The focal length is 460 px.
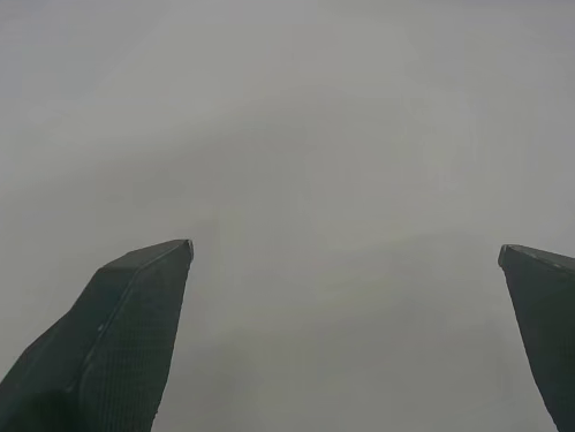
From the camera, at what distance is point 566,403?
2.81 inches

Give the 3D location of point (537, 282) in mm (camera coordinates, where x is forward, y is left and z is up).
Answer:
(82, -47, -13)

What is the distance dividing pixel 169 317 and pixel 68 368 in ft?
0.095

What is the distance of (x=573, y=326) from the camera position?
0.231ft

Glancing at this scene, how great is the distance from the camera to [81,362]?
0.194ft

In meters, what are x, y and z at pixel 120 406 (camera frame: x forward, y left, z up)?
(0.066, 0.024, -0.028)

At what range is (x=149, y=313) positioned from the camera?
77 millimetres

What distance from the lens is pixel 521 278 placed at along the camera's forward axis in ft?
0.291

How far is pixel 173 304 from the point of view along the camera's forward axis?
0.090 metres

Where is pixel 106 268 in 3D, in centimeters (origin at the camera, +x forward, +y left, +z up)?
(7.5, 2.9, -0.9)

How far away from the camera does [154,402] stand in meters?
0.078

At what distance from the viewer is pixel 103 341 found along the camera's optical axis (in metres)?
0.062

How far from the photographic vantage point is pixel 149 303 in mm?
77
